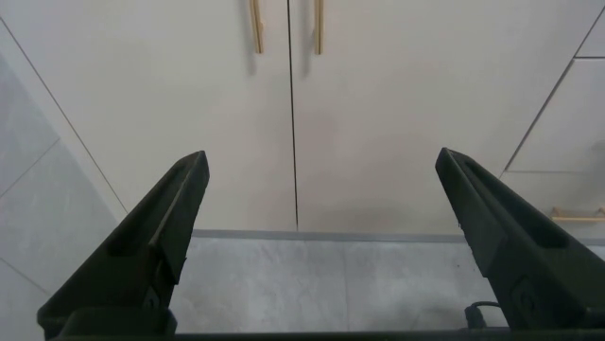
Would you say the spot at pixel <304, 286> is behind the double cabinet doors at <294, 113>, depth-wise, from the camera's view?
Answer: Yes.
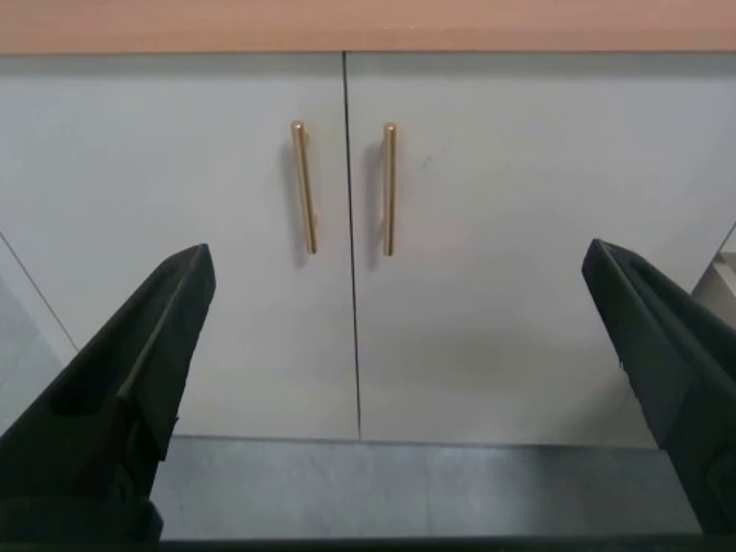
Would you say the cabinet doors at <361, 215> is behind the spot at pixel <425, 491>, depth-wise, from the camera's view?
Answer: No.
